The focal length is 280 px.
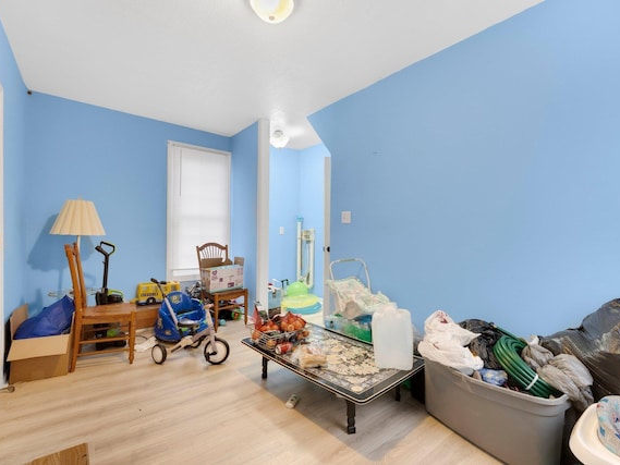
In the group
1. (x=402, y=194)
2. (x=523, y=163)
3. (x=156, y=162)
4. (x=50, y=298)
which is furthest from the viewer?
(x=156, y=162)

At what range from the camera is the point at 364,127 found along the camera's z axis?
2824 millimetres

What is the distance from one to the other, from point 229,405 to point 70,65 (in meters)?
3.14

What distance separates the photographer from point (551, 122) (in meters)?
1.75

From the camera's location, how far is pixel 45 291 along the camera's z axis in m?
2.97

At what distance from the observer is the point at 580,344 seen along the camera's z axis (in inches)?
56.4

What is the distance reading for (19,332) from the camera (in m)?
2.22

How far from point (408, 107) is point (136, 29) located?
2.19m

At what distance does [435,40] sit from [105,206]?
375cm

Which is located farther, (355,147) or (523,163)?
(355,147)

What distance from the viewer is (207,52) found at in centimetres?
229

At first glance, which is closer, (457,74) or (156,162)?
(457,74)

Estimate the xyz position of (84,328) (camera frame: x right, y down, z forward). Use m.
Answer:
(-2.12, 0.90, 2.61)

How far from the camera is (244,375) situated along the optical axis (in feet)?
7.59

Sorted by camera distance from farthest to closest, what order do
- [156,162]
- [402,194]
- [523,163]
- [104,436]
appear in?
[156,162], [402,194], [523,163], [104,436]

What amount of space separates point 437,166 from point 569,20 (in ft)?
3.45

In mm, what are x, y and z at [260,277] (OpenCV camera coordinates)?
(-648, 585, 3693)

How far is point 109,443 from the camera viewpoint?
1.52 m

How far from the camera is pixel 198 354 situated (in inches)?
106

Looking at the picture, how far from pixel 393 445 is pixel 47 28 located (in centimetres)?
358

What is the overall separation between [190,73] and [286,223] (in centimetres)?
279

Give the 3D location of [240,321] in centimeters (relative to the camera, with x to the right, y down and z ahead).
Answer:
(-92, 118, 371)
